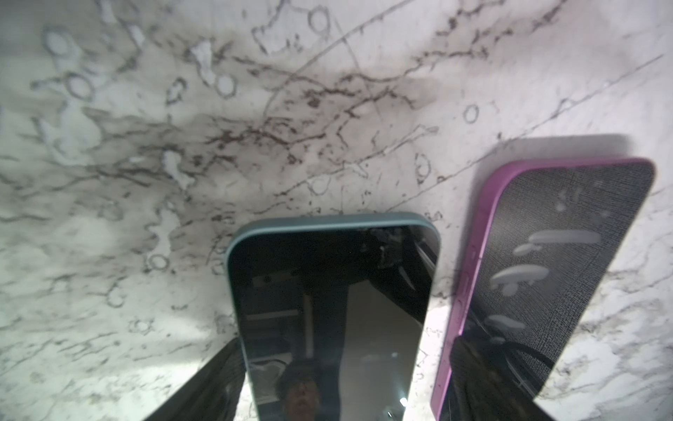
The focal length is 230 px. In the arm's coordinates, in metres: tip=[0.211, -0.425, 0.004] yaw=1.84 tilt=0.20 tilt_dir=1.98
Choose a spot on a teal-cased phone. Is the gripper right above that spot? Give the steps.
Teal-cased phone: at (327, 309)
Spot straight below the gripper: (343, 348)
Gap right in the picture ≈ -0.005 m
Gap up in the picture ≈ 0.020 m
Picture right, in the arm's axes = (cos(yaw), sin(yaw)) = (cos(1.84), sin(1.84)) = (-0.266, 0.964)
Picture up, in the arm's axes = (-sin(yaw), cos(yaw)) = (-0.964, -0.266)
Move = gap right · picture right + gap up · picture up = -0.005 · (-0.266, 0.964) + 0.020 · (-0.964, -0.266) = (-0.018, -0.010) m
Goal = tip + move = (0.211, -0.425) + (-0.018, -0.010) = (0.193, -0.435) m
Distance to move = √((-0.018)² + (-0.010)²) = 0.021 m
Lined up (within 0.02 m)? 0.021 ≥ 0.02, so no
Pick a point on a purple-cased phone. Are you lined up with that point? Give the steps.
Purple-cased phone: at (546, 273)
Spot straight below the gripper: (343, 348)
Gap right in the picture ≈ 0.088 m
Gap up in the picture ≈ 0.022 m
Picture right, in the arm's axes = (cos(yaw), sin(yaw)) = (cos(1.84), sin(1.84)) = (-0.266, 0.964)
Picture up, in the arm's axes = (-sin(yaw), cos(yaw)) = (-0.964, -0.266)
Move = gap right · picture right + gap up · picture up = 0.088 · (-0.266, 0.964) + 0.022 · (-0.964, -0.266) = (-0.045, 0.079) m
Goal = tip + move = (0.211, -0.425) + (-0.045, 0.079) = (0.166, -0.346) m
Distance to move = √((-0.045)² + 0.079²) = 0.091 m
Lined up (within 0.02 m)? 0.091 ≥ 0.02, so no
